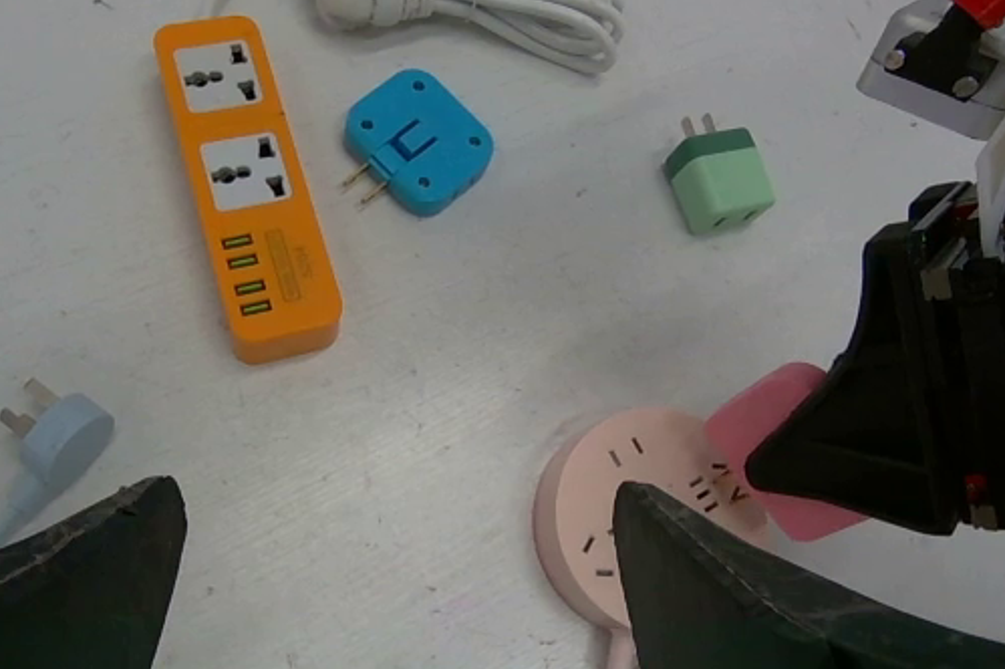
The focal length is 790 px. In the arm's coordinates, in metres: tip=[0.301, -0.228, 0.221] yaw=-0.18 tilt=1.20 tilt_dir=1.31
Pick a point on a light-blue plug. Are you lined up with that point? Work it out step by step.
Light-blue plug: at (57, 432)
Going straight down, the gripper lands at: (317, 590)
Offset right in the image ≈ -0.106 m
Offset up in the image ≈ 0.055 m
Image right, in the arm's axes = (cos(yaw), sin(yaw)) = (cos(-0.18), sin(-0.18)) = (0.984, -0.179)
Image up, in the arm's axes = (-sin(yaw), cos(yaw)) = (0.179, 0.984)
Move = offset right · image right + offset up · image up = -0.106 · (0.984, -0.179) + 0.055 · (0.179, 0.984) = (-0.094, 0.073) m
New position = tip + move = (0.301, -0.228) + (-0.094, 0.073) = (0.207, -0.155) m
Length of the move = √((-0.094)² + 0.073²) = 0.119 m
Lined up (within 0.02 m)? 0.119 ≥ 0.02, so no
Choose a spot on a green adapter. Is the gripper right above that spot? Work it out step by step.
Green adapter: at (718, 182)
Going straight down, the gripper lands at: (317, 590)
Offset right in the image ≈ 0.190 m
Offset up in the image ≈ 0.203 m
Image right, in the arm's axes = (cos(yaw), sin(yaw)) = (cos(-0.18), sin(-0.18)) = (0.984, -0.179)
Image up, in the arm's axes = (-sin(yaw), cos(yaw)) = (0.179, 0.984)
Move = offset right · image right + offset up · image up = 0.190 · (0.984, -0.179) + 0.203 · (0.179, 0.984) = (0.223, 0.166) m
New position = tip + move = (0.301, -0.228) + (0.223, 0.166) = (0.524, -0.062) m
Length of the move = √(0.223² + 0.166²) = 0.278 m
Lined up (within 0.02 m)? 0.278 ≥ 0.02, so no
